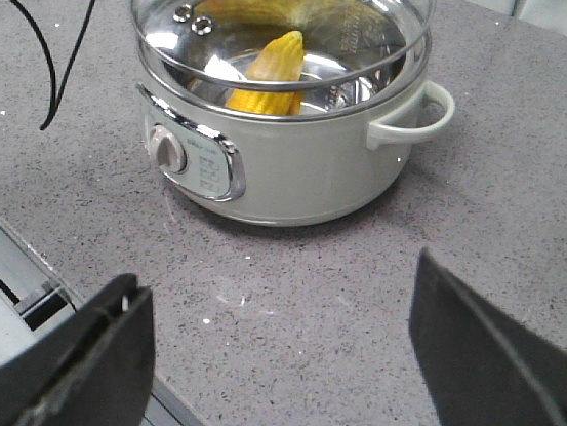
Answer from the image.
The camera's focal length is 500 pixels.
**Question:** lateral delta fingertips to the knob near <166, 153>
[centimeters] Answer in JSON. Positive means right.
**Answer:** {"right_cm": -8.3}

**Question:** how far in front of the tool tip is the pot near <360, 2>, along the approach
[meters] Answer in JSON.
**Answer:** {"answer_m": 0.398}

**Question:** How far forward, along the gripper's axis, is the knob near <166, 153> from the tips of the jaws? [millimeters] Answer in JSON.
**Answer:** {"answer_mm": 264}

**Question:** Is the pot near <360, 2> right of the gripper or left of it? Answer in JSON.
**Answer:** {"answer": "right"}

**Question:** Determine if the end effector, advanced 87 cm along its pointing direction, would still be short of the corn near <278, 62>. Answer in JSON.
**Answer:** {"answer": false}

